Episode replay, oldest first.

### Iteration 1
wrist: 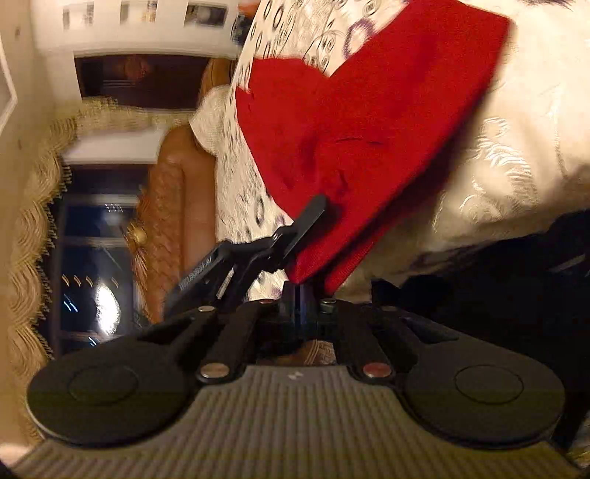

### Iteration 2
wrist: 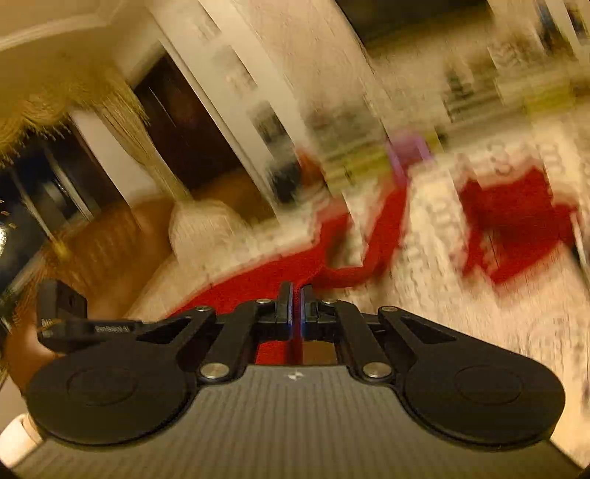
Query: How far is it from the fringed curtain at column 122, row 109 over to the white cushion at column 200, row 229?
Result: 1.96 m.
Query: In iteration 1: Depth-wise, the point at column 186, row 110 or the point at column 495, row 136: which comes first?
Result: The point at column 495, row 136.
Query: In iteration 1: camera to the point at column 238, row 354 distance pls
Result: 0.06 m.
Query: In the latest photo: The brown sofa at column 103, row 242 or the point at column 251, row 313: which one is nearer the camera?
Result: The point at column 251, row 313.
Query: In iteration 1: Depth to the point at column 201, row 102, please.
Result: 1.62 m.
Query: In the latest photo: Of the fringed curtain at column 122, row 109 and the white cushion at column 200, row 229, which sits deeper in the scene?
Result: The fringed curtain.
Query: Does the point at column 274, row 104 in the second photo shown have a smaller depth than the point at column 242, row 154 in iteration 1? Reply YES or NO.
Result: NO.
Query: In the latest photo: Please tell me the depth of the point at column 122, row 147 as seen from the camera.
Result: 2.40 m.
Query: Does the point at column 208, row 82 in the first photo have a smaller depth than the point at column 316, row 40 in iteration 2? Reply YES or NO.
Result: YES.
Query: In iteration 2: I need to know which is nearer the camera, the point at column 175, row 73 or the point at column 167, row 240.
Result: The point at column 167, row 240.
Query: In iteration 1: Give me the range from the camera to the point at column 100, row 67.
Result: 1.94 m.
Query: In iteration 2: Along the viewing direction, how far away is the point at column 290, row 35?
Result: 1.83 m.
